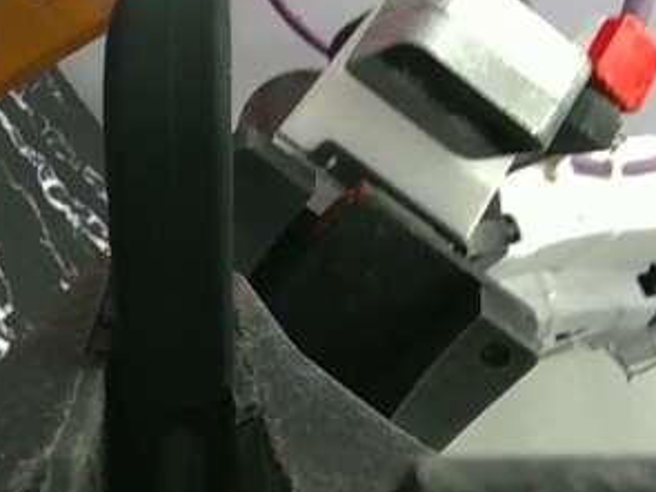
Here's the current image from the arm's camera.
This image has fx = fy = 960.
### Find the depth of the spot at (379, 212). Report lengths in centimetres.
approx. 24.4 cm

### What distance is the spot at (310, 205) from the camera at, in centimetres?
approx. 24.8 cm

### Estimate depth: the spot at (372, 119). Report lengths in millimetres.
approx. 248 mm

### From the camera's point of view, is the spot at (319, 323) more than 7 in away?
yes

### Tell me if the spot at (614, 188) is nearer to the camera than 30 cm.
no

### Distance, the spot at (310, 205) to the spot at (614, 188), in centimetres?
approx. 23.7 cm

